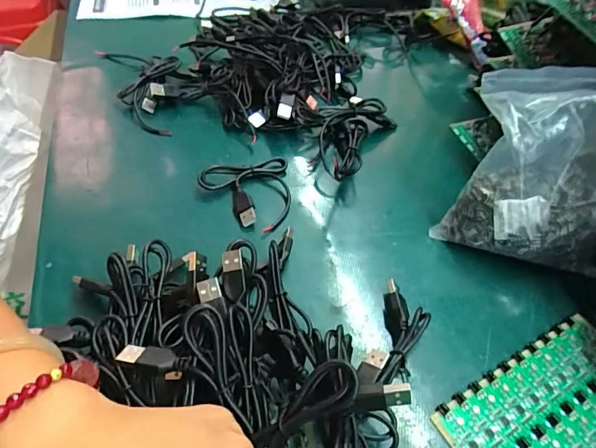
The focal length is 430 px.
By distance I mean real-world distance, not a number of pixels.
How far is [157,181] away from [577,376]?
346 millimetres

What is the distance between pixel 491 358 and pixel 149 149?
33.1 cm

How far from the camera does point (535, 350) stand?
0.954 feet

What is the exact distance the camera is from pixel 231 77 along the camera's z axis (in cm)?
43.1

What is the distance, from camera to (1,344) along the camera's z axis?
7.63 inches

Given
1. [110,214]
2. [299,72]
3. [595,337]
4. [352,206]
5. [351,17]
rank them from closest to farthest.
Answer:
[595,337], [110,214], [352,206], [299,72], [351,17]

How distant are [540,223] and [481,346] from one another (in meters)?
0.099

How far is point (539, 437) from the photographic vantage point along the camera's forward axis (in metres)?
0.255

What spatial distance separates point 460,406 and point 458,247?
12.9 centimetres

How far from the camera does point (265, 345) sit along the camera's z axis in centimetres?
26.9

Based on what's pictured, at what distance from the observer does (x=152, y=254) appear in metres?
0.288

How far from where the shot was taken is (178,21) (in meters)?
0.574

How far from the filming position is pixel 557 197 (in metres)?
0.307

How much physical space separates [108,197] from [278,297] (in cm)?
17.1

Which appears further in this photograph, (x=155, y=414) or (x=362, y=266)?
(x=362, y=266)

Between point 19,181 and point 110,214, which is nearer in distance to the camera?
point 110,214

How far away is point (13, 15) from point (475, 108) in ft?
3.915

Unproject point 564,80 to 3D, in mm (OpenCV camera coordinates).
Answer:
(187, -101, 302)

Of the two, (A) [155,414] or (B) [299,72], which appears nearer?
(A) [155,414]

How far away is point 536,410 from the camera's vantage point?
266 mm

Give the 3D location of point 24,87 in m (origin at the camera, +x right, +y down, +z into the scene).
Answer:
(-0.399, -0.199, 0.630)

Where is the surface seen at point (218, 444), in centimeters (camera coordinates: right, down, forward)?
(-3.2, 8.9, 17.4)

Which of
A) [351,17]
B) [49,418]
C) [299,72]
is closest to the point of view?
[49,418]
